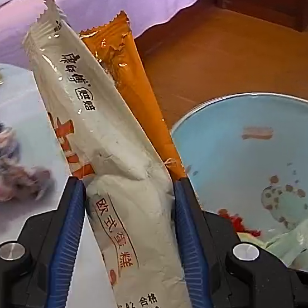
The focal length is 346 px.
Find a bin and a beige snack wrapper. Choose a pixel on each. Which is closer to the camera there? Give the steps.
Bin: pixel (217, 149), depth ~ 37.6 cm
Beige snack wrapper: pixel (105, 161), depth ~ 11.2 cm
Comparison: 11.2 < 37.6
Closer: beige snack wrapper
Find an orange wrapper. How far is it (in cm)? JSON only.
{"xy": [128, 71], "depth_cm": 13.7}
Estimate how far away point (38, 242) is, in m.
0.082
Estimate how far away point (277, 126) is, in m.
0.366
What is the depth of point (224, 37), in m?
1.680
